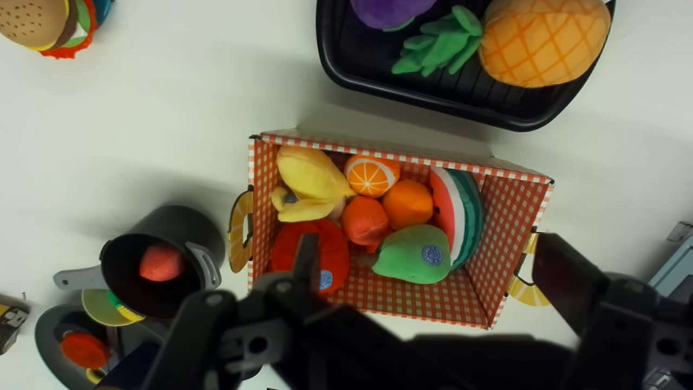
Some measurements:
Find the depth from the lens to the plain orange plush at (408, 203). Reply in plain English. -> In camera coordinates, the plain orange plush at (408, 203) has a depth of 412 mm.
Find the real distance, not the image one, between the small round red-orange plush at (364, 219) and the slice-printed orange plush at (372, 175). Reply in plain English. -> The Euclidean distance from the small round red-orange plush at (364, 219) to the slice-printed orange plush at (372, 175) measures 45 mm.
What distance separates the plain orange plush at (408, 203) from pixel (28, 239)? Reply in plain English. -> Going straight from the plain orange plush at (408, 203) to pixel (28, 239) covers 497 mm.
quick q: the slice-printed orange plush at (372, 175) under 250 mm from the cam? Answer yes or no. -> no
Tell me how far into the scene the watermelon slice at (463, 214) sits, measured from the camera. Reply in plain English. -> The range from the camera to the watermelon slice at (463, 214) is 401 mm.
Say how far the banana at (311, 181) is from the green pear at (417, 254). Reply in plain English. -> The distance of the banana at (311, 181) from the green pear at (417, 254) is about 123 mm.
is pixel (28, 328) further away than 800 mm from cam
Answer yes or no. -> no
